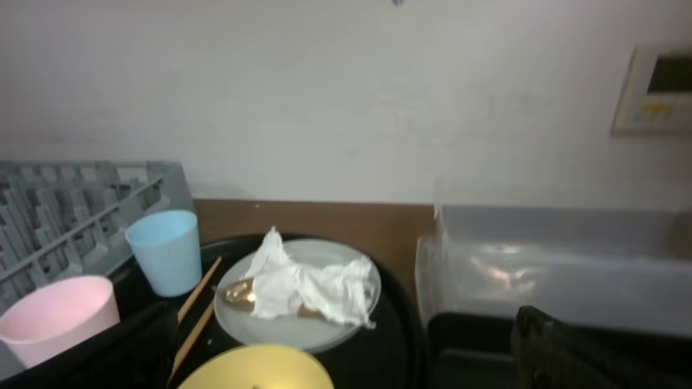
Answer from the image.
the surface at column 328, row 123 z-depth: 60.5cm
the surface at column 342, row 197 or the surface at column 406, row 287 in front: the surface at column 406, row 287
the surface at column 242, row 320 camera range: 38.0cm
direct distance the surface at column 136, row 139–the surface at column 342, row 197: 40.1cm
estimated 3D distance, the surface at column 328, row 123 to the surface at column 242, row 320: 35.3cm
foreground pick, the surface at column 136, row 139 vs the surface at column 572, row 360: the surface at column 572, row 360
the surface at column 245, row 364 depth value: 28.7cm
